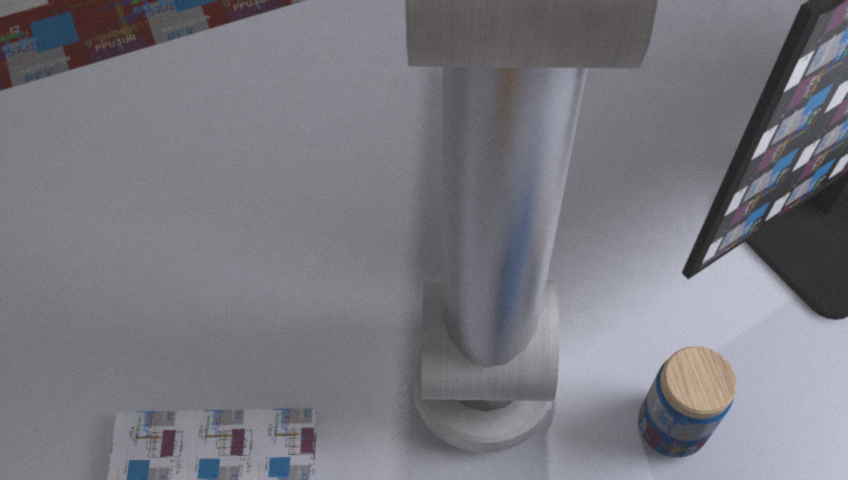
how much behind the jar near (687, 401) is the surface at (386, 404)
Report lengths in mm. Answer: That's about 120 millimetres.
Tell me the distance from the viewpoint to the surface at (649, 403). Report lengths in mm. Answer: 838 millimetres or so.
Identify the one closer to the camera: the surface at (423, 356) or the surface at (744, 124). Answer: The surface at (423, 356) is nearer.
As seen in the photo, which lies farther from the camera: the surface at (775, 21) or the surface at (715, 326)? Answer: My answer is the surface at (775, 21).
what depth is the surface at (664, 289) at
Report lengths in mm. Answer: I'd estimate 959 millimetres.
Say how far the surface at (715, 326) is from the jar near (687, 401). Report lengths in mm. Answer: Approximately 174 millimetres.
